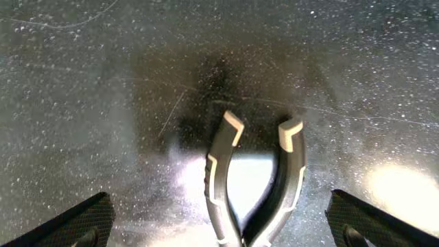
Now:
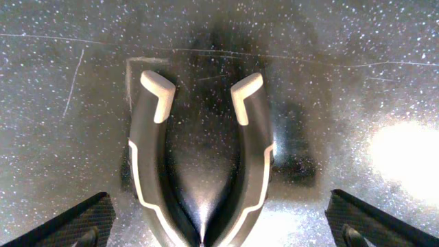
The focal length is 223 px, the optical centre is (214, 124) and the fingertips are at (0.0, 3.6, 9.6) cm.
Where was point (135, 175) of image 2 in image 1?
[211, 180]
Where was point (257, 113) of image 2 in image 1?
[298, 145]
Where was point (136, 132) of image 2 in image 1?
[215, 151]
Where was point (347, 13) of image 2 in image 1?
[356, 85]
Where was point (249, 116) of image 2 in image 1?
[293, 147]
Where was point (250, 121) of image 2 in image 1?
[293, 150]
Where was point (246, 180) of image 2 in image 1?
[285, 189]
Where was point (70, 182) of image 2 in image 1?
[152, 183]
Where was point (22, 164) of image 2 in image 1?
[120, 166]
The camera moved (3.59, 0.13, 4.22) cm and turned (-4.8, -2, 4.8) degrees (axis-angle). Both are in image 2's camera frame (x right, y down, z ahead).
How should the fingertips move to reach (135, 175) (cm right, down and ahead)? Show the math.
Match in image 1: (211, 180)
Lens distortion: small
Corrected for the turn = (211, 180) rotated by (4.8, 2, -4.8) degrees = (223, 160)
Disparity in x = 223 - 135 = 88 px
Pixels from centre = 223 - 214 = 9 px
Depth = (focal length · move right - pixels from centre · move ahead) / disparity = (223 · 3.59 - 9 · 4.22) / 88 = (800.57 - 37.98) / 88 = 762.59 / 88 = 8.7 cm
Right of the camera = (x - centre x) · depth / focal length = (135 - 214) · 8.7 / 223 = -3.1 cm
Down from the camera = (y - centre y) · depth / focal length = (175 - 124) · 8.7 / 223 = 2.0 cm
From the fingertips = (right, down, depth) - fingertips = (-3.1, 2.0, 8.7) - (0.0, 3.6, 9.6) = (-3.1, -1.6, -0.9) cm
Between the fingers? no
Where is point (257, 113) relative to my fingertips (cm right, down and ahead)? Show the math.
Match in image 1: (298, 145)
Lens distortion: small
Corrected for the turn = (298, 145) rotated by (4.8, 2, -4.8) degrees = (307, 119)
Disparity in x = 307 - 257 = 50 px
Pixels from centre = 307 - 214 = 93 px
Depth = (focal length · move right - pixels from centre · move ahead) / disparity = (223 · 3.59 - 93 · 4.22) / 50 = (800.57 - 392.46) / 50 = 408.11 / 50 = 8.2 cm
Right of the camera = (x - centre x) · depth / focal length = (257 - 214) · 8.2 / 223 = 1.6 cm
Down from the camera = (y - centre y) · depth / focal length = (113 - 124) · 8.2 / 223 = -0.4 cm
From the fingertips = (right, down, depth) - fingertips = (1.6, -0.4, 8.2) - (0.0, 3.6, 9.6) = (1.6, -4.0, -1.4) cm
Between the fingers? no
